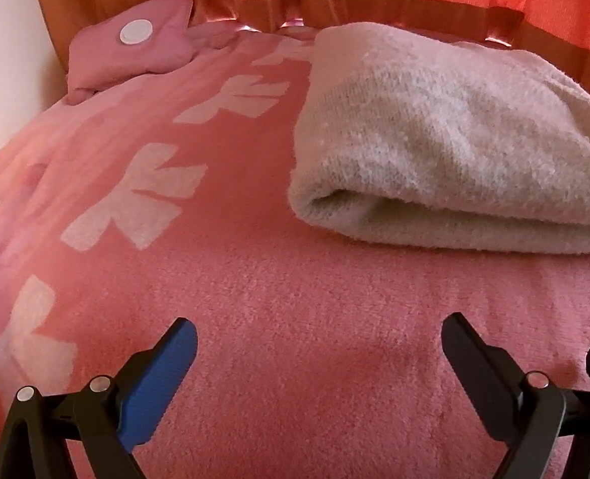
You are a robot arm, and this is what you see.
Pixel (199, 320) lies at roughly 13.0 centimetres from the camera.
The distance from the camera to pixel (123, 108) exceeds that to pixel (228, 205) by 10.4 centimetres.
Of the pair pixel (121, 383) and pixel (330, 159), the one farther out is pixel (330, 159).
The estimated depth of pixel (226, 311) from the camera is 13.1 centimetres.
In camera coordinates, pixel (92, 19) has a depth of 32.6 centimetres.
